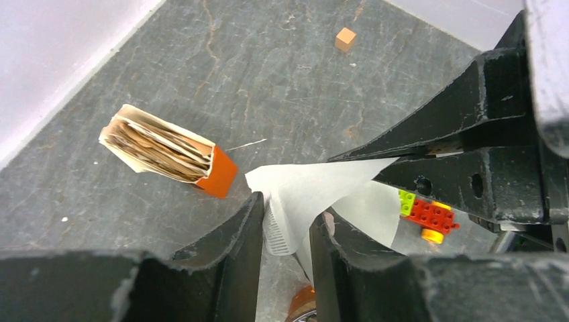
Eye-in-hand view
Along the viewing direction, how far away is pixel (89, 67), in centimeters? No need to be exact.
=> 52 centimeters
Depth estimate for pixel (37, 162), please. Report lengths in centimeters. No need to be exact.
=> 48 centimeters
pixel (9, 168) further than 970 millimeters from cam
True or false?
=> False
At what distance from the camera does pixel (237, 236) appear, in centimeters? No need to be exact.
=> 9 centimeters
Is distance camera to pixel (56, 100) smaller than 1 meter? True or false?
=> True
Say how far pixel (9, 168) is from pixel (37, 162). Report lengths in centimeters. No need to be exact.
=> 5 centimeters
